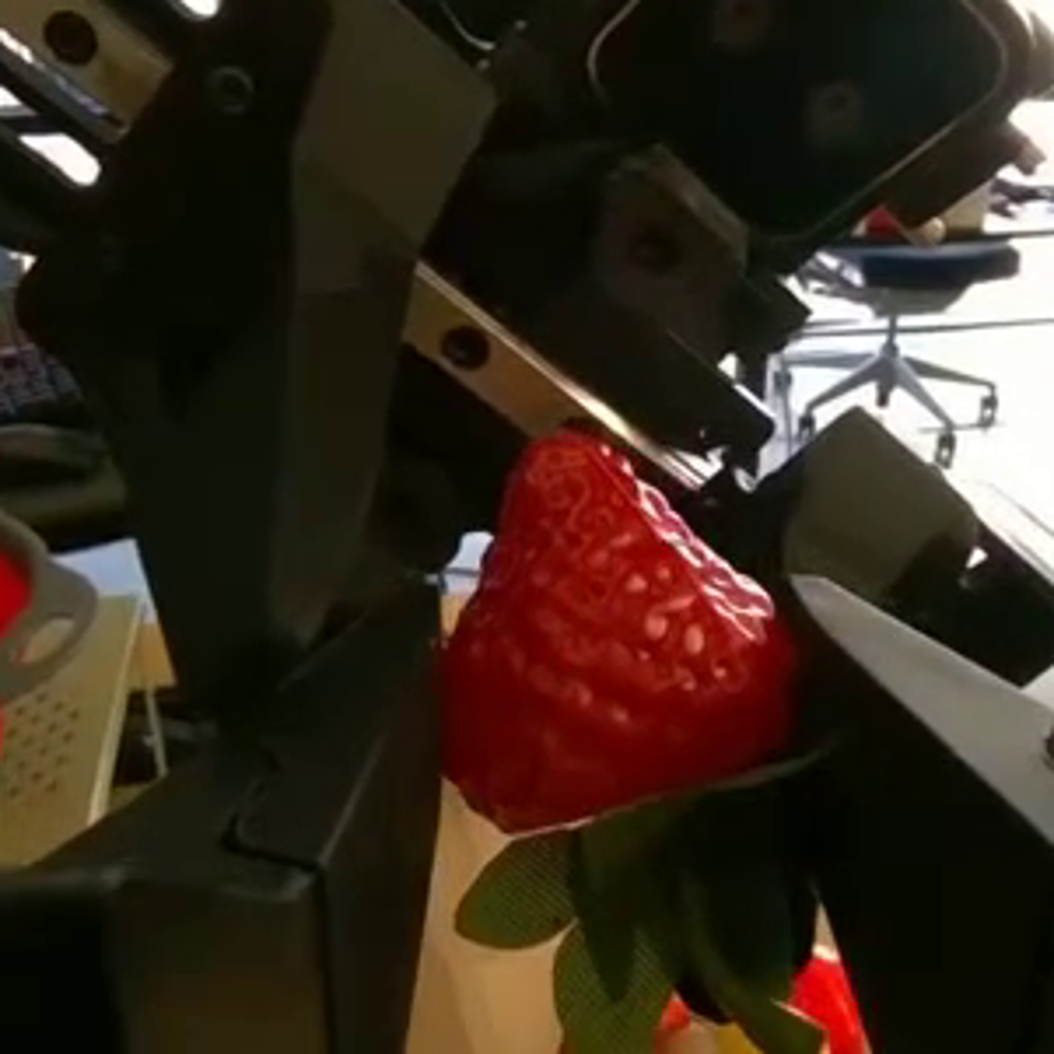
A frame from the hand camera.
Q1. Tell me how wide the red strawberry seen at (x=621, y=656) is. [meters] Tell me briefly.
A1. The red strawberry seen at (x=621, y=656): about 0.028 meters.

